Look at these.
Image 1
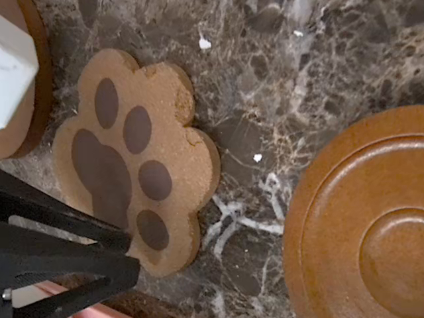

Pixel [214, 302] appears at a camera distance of 0.23 m.
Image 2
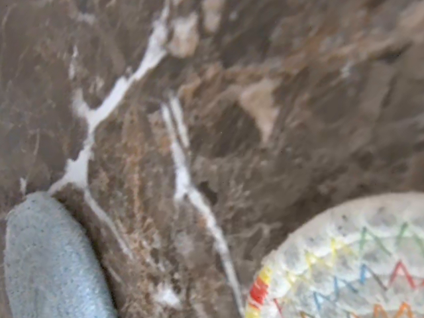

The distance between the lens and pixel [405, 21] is 0.09 m.
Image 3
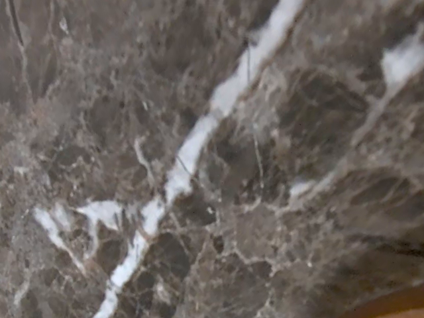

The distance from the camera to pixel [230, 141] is 0.11 m.
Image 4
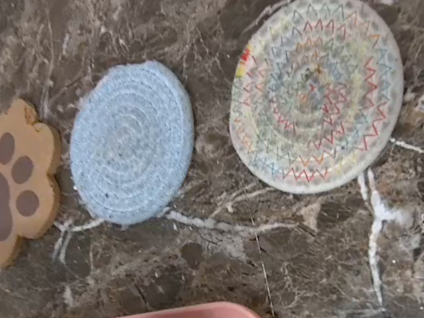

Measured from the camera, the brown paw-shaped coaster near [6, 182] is 0.38 m away.
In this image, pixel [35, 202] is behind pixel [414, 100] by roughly 0.12 m.
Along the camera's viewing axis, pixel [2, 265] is 0.37 m out.
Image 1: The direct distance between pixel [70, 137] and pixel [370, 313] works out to 0.20 m.
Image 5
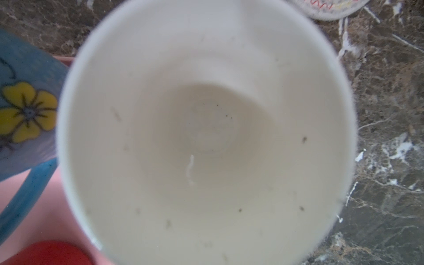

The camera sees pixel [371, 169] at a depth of 0.16 m.
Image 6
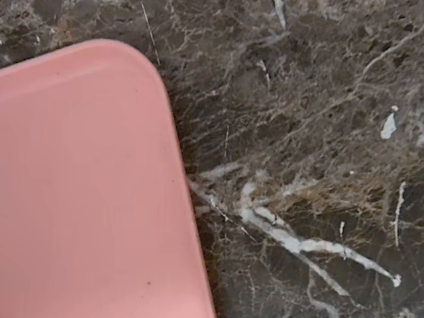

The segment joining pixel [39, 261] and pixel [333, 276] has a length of 0.15 m.
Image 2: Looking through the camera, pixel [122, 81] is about 0.17 m away.
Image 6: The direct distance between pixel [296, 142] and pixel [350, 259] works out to 0.06 m.
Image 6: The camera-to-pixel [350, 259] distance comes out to 0.20 m.
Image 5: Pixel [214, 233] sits 0.07 m from the camera.
